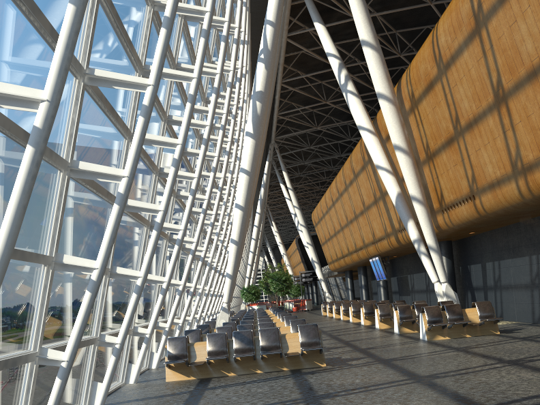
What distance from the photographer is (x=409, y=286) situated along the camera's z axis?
102 ft

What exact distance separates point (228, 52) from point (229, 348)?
14.3 metres

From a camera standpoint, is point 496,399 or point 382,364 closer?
point 496,399

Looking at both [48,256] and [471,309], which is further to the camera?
[471,309]

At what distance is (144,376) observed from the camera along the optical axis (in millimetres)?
13134

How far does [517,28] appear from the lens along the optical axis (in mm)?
12167

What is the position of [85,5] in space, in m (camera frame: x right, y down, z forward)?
(-1.35, -1.43, 4.63)

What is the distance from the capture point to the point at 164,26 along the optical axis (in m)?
7.42

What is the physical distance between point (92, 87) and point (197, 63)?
2.85 m

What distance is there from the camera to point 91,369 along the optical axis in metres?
9.40

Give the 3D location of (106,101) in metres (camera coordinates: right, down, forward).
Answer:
(-2.21, -1.34, 8.31)

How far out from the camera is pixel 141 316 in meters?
13.3

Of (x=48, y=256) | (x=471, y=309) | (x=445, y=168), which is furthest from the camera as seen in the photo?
(x=445, y=168)

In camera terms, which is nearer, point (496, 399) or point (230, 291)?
point (496, 399)

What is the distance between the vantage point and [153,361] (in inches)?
578

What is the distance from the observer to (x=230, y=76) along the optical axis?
15.8m

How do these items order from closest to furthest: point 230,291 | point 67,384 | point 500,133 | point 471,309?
point 67,384 → point 500,133 → point 471,309 → point 230,291

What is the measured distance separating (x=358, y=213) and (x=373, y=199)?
407cm

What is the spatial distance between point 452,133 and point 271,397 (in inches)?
414

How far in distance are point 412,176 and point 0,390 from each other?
15714mm

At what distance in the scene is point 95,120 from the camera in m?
8.19

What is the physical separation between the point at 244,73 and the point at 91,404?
14508mm

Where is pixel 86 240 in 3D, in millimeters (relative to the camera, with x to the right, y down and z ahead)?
(-2580, 532, 8426)
